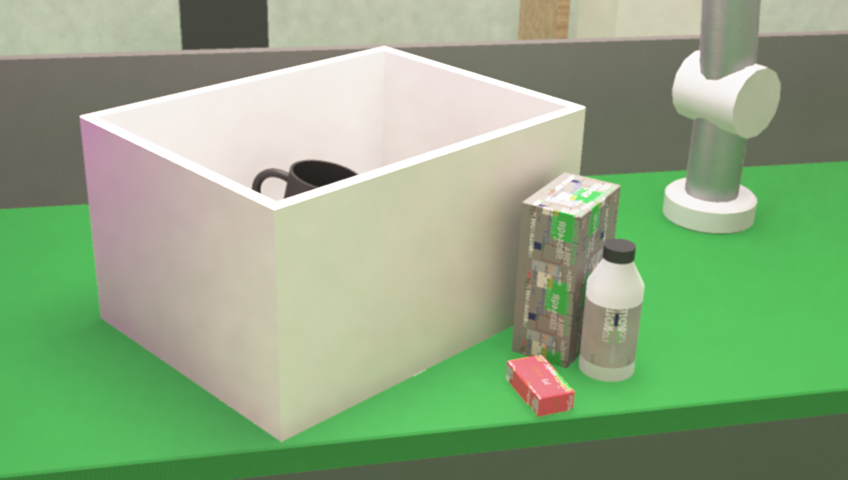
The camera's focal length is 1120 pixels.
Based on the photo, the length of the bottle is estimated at 13.8 centimetres.
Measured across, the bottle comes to 5.3 centimetres.
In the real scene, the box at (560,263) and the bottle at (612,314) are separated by 6.8 centimetres, point to point.
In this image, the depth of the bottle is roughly 105.3 centimetres.
